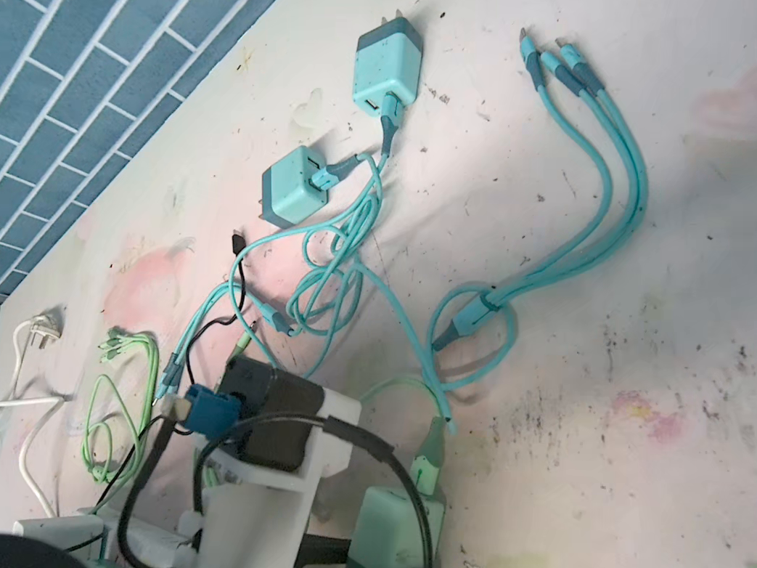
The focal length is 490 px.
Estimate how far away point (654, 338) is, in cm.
21.3
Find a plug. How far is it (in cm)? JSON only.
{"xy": [390, 46], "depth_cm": 31.6}
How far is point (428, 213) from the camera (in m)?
0.30
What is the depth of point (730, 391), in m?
0.19
